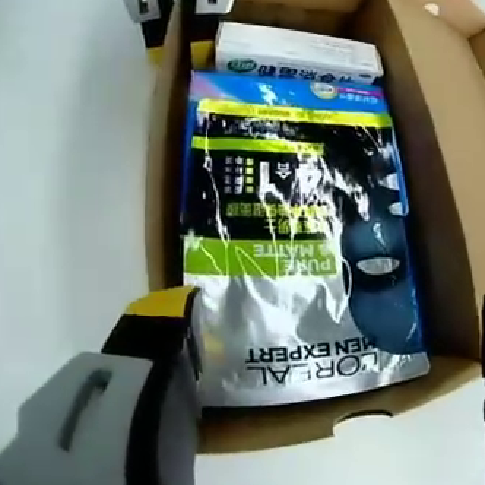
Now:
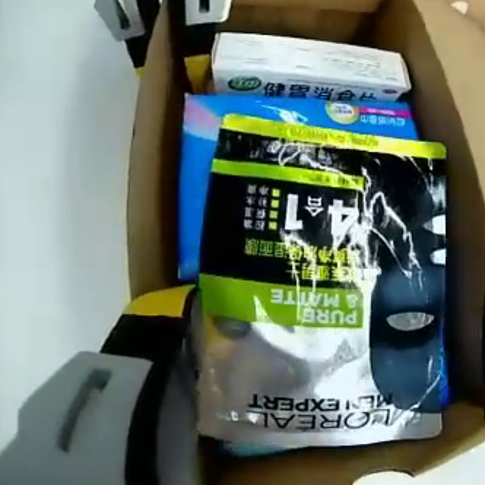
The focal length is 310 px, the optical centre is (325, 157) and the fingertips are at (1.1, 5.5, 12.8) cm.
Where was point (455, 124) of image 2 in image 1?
[422, 108]
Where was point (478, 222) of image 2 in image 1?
[444, 198]
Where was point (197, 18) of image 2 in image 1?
[206, 8]
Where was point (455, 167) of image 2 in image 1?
[421, 143]
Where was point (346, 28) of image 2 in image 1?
[331, 24]
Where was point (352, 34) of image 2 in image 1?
[336, 29]
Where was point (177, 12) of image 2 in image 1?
[188, 2]
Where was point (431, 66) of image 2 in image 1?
[403, 58]
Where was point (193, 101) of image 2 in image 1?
[199, 77]
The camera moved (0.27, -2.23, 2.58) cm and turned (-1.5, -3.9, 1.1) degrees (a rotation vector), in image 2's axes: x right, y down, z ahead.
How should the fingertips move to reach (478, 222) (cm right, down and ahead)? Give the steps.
In image 1: (444, 198)
Lens distortion: too large to triangulate
Depth by eye ≈ 14.4 cm
Right of the camera ≈ 7.9 cm
Down from the camera ≈ 3.4 cm
Offset = (right, down, depth) − fingertips = (7.9, 3.4, 14.4) − (1.1, 5.5, 12.8) = (6.8, -2.1, 1.6) cm
Between the fingers? no
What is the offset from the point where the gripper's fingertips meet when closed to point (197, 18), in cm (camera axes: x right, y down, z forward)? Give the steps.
In image 1: (206, 8)
Lens distortion: too large to triangulate
Depth by eye ≈ 15.3 cm
Right of the camera ≈ -7.3 cm
Down from the camera ≈ -7.9 cm
Offset = (right, down, depth) − fingertips = (-7.3, -7.9, 15.3) − (1.1, 5.5, 12.8) = (-8.4, -13.4, 2.5) cm
Between the fingers? no
